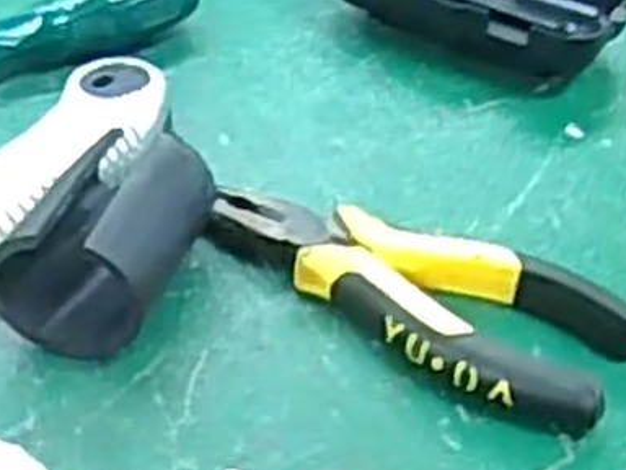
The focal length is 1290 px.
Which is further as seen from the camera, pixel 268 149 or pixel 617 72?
pixel 617 72

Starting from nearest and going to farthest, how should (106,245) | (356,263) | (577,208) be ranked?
(106,245) → (356,263) → (577,208)

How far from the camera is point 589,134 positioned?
1.503 feet

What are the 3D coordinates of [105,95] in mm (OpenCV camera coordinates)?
(-68, -45, 428)

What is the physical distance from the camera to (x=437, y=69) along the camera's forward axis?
1.593 feet

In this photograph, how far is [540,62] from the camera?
0.487 meters

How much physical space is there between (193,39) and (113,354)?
0.168 m

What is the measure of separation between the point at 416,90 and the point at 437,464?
17.6 centimetres

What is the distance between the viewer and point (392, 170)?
1.419 ft

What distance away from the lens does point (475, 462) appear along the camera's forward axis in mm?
336

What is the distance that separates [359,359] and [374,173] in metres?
0.087

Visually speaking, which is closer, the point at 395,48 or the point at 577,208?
the point at 577,208

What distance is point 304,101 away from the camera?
1.518 ft

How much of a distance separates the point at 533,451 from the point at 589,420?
0.055ft

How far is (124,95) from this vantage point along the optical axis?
42.9 centimetres

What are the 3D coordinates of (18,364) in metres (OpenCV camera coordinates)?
(-0.082, 0.036, 0.357)

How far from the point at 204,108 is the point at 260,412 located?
144 millimetres

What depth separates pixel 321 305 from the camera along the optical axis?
0.381 meters

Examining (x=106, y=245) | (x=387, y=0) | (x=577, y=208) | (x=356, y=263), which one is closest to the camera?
(x=106, y=245)

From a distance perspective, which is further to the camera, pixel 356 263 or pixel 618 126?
pixel 618 126

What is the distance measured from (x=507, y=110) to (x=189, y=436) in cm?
19.1

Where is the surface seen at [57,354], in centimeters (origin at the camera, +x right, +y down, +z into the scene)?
(-7.1, 3.3, 35.9)

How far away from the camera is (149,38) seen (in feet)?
1.576
